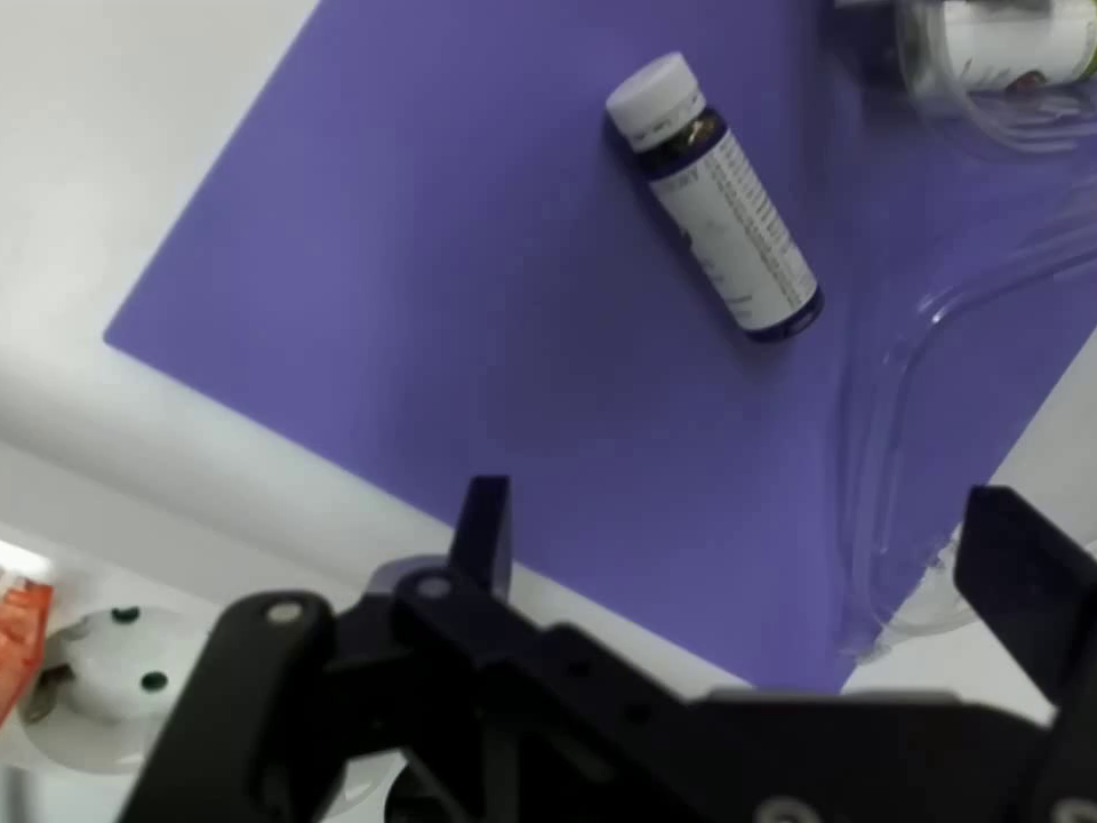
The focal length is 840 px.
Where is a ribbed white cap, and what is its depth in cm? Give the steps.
Location: (658, 103)
Opposite edges: (618, 128), (695, 76)
Size in the image = sqrt((695 - 618)**2 + (128 - 76)**2) = 93 px
Real size ~ 2.2 cm
Distance from the camera = focal length * real size / size in the image = 840 * 2.2 / 93 = 19.9 cm
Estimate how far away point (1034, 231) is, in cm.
27.6
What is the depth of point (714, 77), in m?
0.224
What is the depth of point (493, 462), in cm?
23.0
